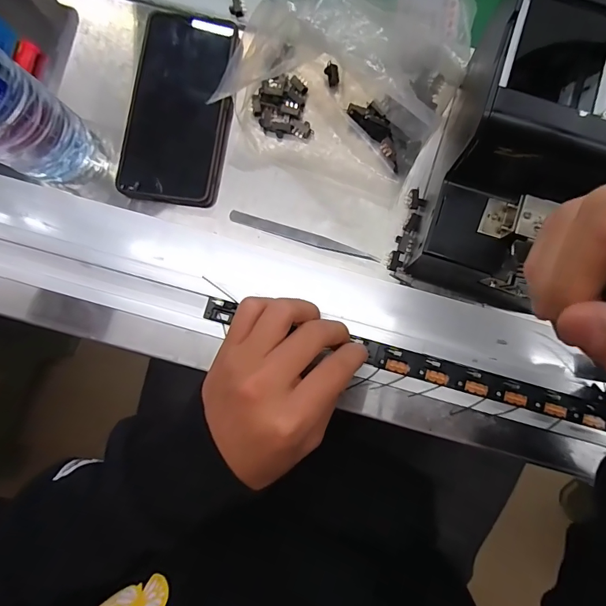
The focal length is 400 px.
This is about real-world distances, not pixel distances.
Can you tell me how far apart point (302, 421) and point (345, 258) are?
15.7 centimetres

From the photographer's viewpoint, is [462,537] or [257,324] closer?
[257,324]

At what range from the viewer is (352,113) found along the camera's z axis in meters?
0.33

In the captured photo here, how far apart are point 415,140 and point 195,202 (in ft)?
0.64

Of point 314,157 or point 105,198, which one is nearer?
point 314,157

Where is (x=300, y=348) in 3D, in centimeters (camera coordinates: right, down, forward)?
(0.0, 2.7, 24.9)

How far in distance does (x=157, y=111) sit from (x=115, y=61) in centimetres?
7.5

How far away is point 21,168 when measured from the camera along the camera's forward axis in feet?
1.11

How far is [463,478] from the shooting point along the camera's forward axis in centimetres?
40.9

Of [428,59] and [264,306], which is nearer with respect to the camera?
[264,306]

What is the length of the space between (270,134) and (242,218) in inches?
3.19

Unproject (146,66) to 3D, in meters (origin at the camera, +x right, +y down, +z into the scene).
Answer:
(-0.131, -0.203, 0.348)

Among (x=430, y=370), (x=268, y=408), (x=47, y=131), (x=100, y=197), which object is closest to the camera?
(x=268, y=408)

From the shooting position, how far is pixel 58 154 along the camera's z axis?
34.2 centimetres

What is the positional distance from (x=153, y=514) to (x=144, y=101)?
314 millimetres

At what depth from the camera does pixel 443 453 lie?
42.5 centimetres

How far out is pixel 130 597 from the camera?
0.24 m

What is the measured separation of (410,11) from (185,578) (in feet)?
1.43

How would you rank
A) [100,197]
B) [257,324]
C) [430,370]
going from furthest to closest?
[100,197], [430,370], [257,324]

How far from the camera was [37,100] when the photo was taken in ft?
0.99

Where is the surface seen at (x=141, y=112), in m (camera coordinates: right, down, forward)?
(-0.134, -0.162, 0.348)

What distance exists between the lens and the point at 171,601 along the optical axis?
0.867ft

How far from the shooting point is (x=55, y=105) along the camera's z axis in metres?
0.32
